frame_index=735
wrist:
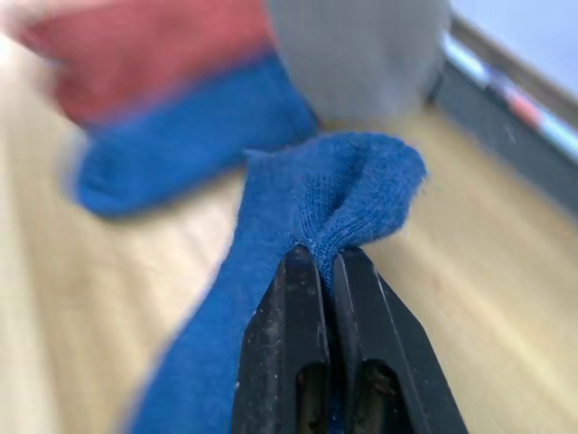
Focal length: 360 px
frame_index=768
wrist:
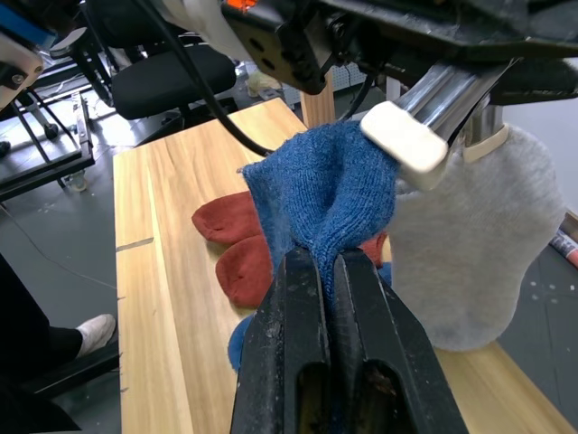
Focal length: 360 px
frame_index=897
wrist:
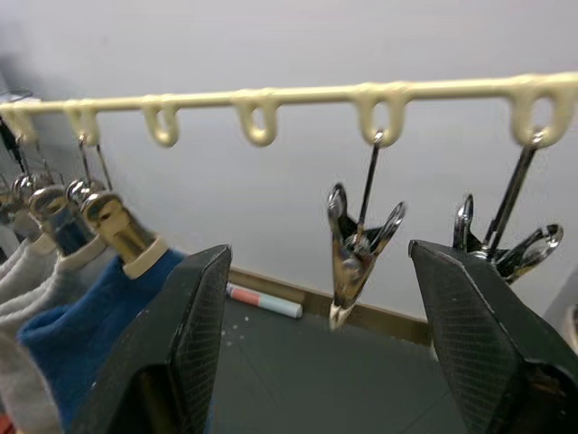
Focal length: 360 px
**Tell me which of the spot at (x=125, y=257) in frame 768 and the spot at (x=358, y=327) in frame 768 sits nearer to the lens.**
Should be the spot at (x=358, y=327) in frame 768.

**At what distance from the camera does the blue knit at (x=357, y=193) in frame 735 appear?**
Approximately 9.9cm.

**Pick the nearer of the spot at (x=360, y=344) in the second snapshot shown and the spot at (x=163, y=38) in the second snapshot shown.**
It looks like the spot at (x=360, y=344) in the second snapshot shown is nearer.

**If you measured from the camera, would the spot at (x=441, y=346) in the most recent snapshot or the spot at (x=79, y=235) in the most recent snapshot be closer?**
That would be the spot at (x=441, y=346) in the most recent snapshot.

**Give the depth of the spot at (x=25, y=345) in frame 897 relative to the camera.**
Estimated at 16.6cm.

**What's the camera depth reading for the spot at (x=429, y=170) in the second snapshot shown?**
Depth: 9.5cm.

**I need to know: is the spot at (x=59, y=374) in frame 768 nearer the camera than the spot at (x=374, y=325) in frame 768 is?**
no

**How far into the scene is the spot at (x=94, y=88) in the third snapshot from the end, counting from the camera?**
Maybe 25.7cm.

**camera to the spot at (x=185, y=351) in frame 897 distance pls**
Close to 6.5cm.

